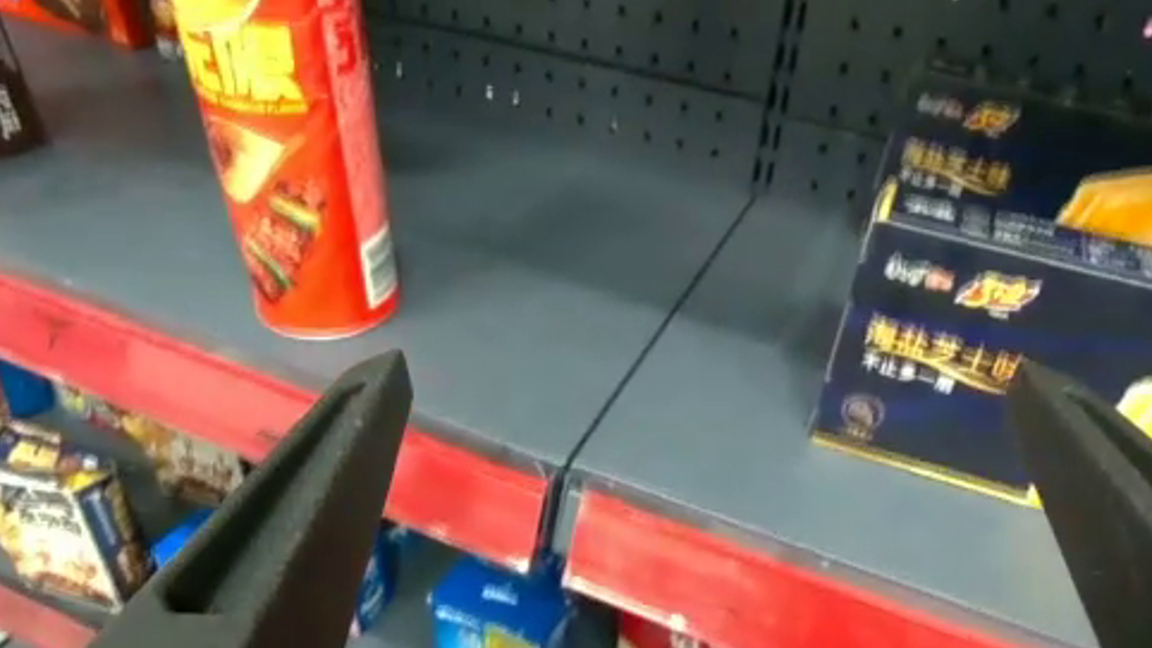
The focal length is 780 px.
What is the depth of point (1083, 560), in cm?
10.2
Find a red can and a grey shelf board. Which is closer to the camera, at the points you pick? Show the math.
Red can: at (276, 58), depth ≈ 28.0 cm
Grey shelf board: at (558, 233), depth ≈ 46.0 cm
Compare the depths: 28.0 < 46.0
Closer to the camera: red can
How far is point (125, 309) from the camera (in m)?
0.369
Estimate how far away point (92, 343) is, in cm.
36.9
